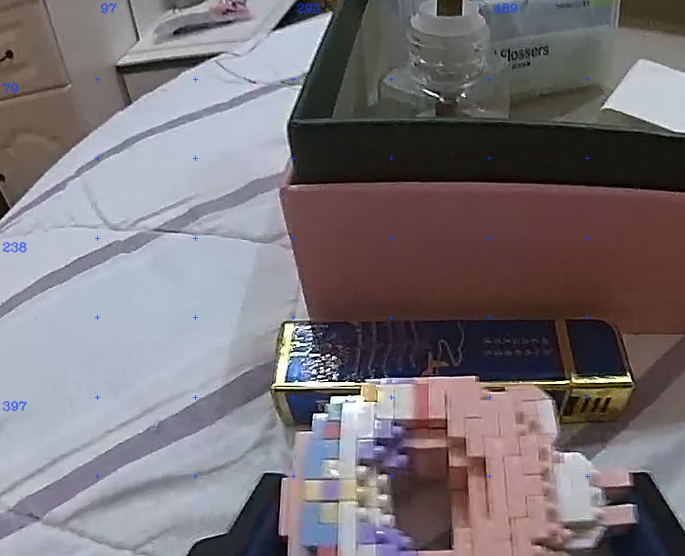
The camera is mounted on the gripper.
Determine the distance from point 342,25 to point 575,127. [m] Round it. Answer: Somewhere around 0.08 m.
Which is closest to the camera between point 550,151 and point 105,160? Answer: It's point 550,151.
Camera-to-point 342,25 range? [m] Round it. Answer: 0.16 m, roughly.
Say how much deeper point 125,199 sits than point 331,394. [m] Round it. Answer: 0.07 m farther.
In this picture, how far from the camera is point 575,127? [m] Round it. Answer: That's 0.10 m.
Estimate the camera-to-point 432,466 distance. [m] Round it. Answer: I'd estimate 0.10 m.
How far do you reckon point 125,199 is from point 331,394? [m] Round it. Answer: I get 0.12 m.
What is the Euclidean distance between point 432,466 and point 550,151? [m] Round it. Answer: It's about 0.06 m.
